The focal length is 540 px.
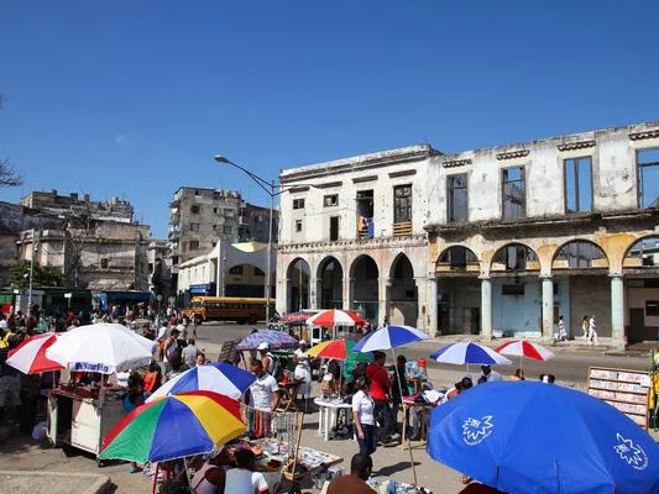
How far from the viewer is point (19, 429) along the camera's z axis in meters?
10.4

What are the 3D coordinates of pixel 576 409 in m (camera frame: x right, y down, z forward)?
(1.72, 1.13, 3.77)

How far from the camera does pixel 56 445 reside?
9.36 meters

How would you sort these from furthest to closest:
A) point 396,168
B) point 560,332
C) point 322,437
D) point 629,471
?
1. point 396,168
2. point 560,332
3. point 322,437
4. point 629,471

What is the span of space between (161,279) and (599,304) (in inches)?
2236

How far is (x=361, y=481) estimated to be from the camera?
4828mm

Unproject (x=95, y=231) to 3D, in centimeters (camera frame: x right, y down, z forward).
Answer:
(-2791, -185, 6390)

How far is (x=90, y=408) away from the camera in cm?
865

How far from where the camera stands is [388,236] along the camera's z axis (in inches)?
1469

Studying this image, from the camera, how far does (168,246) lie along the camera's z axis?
7360 cm

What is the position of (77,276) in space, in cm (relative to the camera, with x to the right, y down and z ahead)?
(-2815, 324, 5968)

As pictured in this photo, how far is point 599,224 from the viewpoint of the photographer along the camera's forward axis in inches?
1125

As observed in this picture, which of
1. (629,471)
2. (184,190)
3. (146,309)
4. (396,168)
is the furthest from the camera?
(184,190)

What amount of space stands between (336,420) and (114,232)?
197 feet

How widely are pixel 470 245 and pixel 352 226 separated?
943cm

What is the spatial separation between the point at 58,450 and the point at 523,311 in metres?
28.9

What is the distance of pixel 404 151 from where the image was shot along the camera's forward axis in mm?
37037

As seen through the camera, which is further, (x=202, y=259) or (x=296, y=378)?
(x=202, y=259)

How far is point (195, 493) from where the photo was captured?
17.7 ft

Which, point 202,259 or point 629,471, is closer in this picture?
point 629,471

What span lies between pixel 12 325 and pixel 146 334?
4.72m

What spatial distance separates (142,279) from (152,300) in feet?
15.7

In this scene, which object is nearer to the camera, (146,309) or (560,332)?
(560,332)
